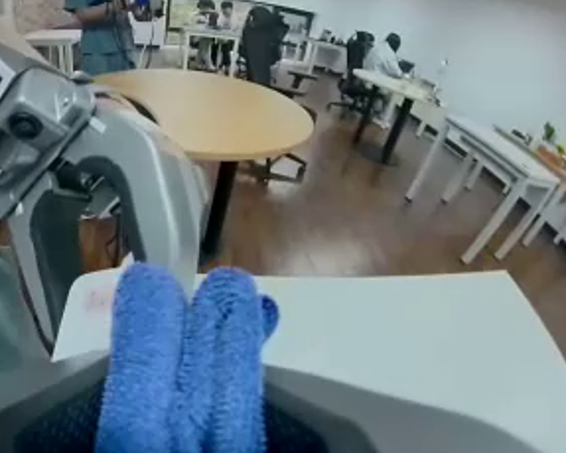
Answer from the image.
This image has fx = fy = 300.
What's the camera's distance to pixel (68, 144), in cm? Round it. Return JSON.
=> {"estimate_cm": 11}
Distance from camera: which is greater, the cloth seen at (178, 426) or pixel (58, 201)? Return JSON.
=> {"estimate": "pixel (58, 201)"}
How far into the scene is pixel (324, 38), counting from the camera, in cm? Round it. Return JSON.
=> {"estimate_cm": 526}
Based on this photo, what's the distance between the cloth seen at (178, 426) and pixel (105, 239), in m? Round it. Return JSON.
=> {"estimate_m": 1.41}
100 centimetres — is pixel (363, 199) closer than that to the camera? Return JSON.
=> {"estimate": false}
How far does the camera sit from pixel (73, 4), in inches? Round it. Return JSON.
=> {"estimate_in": 39}
